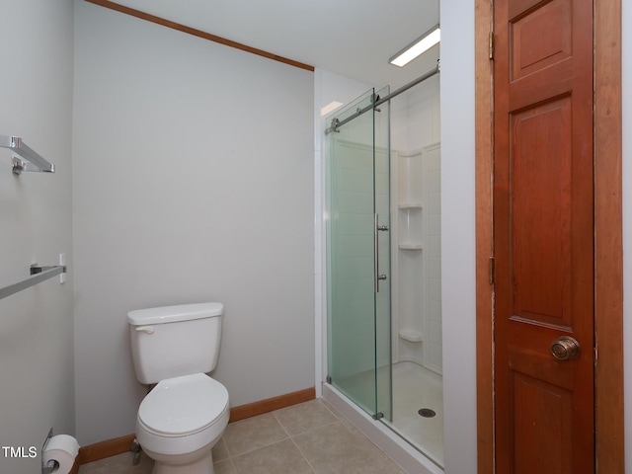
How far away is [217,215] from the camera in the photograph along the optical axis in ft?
6.77

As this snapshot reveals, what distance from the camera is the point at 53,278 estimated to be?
1.40 meters

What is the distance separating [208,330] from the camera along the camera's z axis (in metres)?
1.82

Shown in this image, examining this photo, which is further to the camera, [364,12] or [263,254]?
[263,254]

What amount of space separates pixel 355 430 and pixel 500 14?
222cm

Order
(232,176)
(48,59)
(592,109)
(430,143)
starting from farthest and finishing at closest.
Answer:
(430,143), (232,176), (48,59), (592,109)

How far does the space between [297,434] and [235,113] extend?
2.09 m

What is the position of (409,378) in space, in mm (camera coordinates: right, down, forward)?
(781, 1185, 2688)

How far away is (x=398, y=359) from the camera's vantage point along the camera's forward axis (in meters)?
2.96

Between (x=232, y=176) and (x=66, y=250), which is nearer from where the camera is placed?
(x=66, y=250)

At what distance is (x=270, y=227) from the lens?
2.25 meters

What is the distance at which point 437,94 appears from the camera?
259 centimetres

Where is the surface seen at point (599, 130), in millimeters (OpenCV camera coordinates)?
(787, -294, 890)

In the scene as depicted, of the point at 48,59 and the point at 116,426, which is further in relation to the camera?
the point at 116,426

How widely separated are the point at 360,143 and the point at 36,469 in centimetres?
214

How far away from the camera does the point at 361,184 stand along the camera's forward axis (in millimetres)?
2109

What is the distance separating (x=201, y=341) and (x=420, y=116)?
2.45m

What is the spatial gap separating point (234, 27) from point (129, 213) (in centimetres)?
128

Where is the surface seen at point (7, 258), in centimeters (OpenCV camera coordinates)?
(-93, 6, 96)

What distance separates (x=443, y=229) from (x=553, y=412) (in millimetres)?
707

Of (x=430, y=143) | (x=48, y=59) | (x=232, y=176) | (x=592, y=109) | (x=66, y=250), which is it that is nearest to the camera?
(x=592, y=109)

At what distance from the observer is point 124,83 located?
1.81 m

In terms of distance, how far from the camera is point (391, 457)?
175 centimetres
